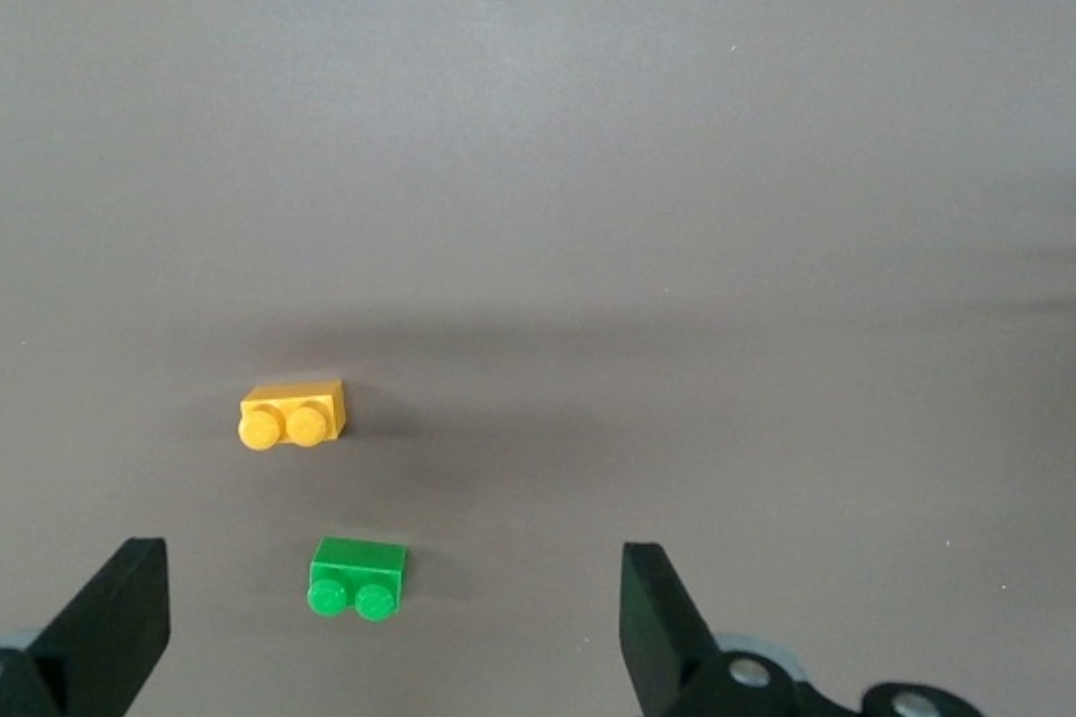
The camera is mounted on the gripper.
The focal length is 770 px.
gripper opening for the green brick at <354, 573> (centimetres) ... 6.4
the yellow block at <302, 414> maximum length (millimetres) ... 68
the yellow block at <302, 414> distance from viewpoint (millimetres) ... 496
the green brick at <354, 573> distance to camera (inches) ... 20.6
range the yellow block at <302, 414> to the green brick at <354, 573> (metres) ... 0.121
